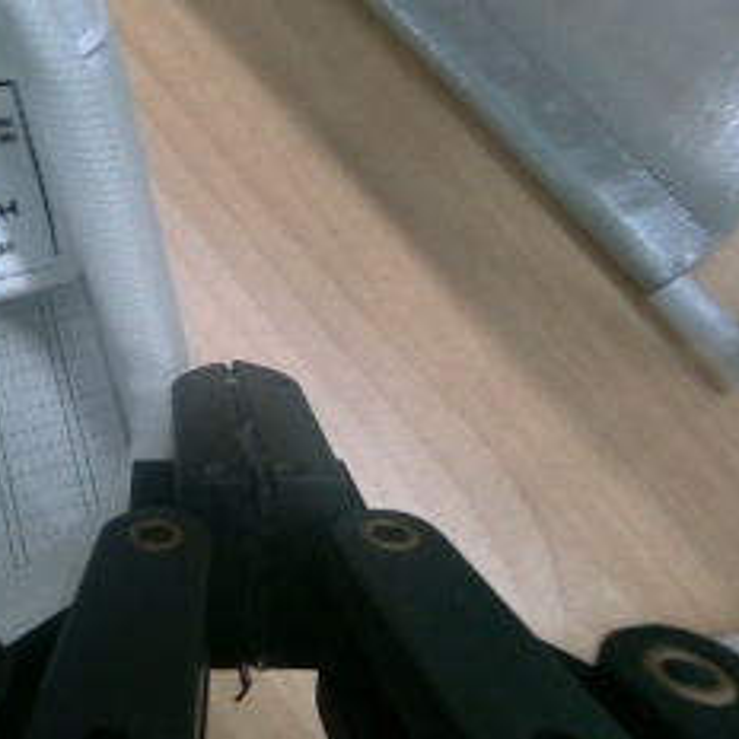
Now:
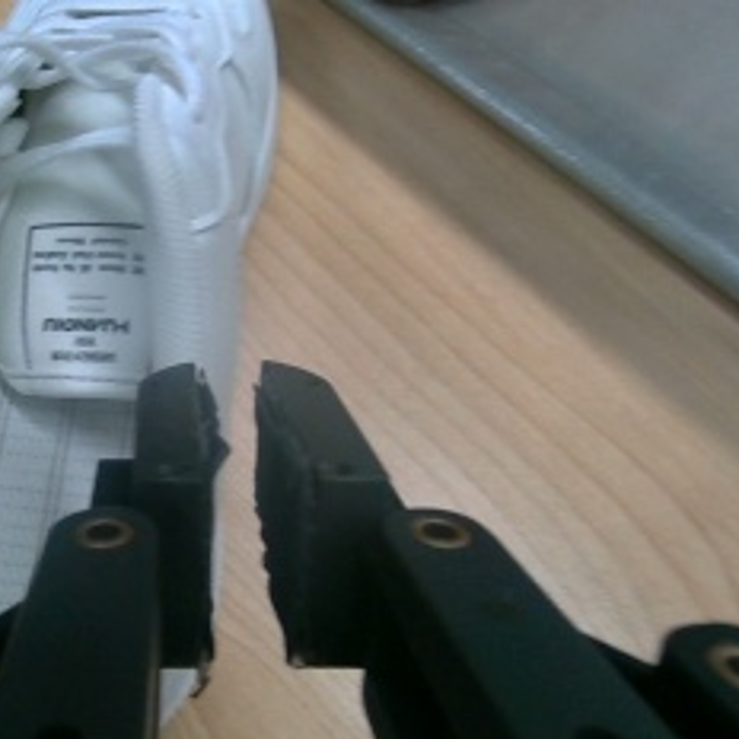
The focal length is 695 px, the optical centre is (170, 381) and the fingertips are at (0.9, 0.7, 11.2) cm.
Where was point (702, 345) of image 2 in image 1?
[572, 311]
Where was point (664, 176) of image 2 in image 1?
[561, 109]
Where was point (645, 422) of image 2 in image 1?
[499, 395]
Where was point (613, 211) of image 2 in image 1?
[501, 146]
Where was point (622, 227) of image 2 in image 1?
[510, 167]
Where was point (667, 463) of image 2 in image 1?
[514, 442]
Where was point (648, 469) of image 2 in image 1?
[494, 448]
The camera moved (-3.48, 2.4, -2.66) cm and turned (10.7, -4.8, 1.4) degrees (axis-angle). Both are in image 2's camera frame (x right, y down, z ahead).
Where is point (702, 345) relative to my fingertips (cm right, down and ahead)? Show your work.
Same point in image 1: (572, 311)
Lens distortion: small
Without the rotation = (572, 311) rotated by (-10.7, 4.8, -1.4) degrees = (652, 430)
Shift in y = 430 - 345 = 85 px
Pixels from centre = 430 - 381 = 49 px
Depth = (focal length · move down - pixels from centre · move ahead) / shift = (695 · 2.4 - 49 · (-2.66)) / 85 = (1668 - (-130.34)) / 85 = 1798.34 / 85 = 21.2 cm
Right of the camera ≈ 16.4 cm
Down from the camera ≈ -1.1 cm
Offset = (right, down, depth) - fingertips = (16.4, -1.1, 21.2) - (0.9, 0.7, 11.2) = (15.5, -1.8, 10.0) cm
Between the fingers? no
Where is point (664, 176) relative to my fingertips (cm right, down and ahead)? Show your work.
Same point in image 1: (561, 109)
Lens distortion: small
Without the rotation = (561, 109) rotated by (-10.7, 4.8, -1.4) degrees = (612, 230)
Shift in y = 230 - 176 = 54 px
Pixels from centre = 230 - 381 = -151 px
Depth = (focal length · move down - pixels from centre · move ahead) / shift = (695 · 2.4 - (-151) · (-2.66)) / 54 = (1668 - 401.66) / 54 = 1266.34 / 54 = 23.5 cm
Right of the camera ≈ 16.9 cm
Down from the camera ≈ -7.0 cm
Offset = (right, down, depth) - fingertips = (16.9, -7.0, 23.5) - (0.9, 0.7, 11.2) = (16.0, -7.7, 12.3) cm
Between the fingers? no
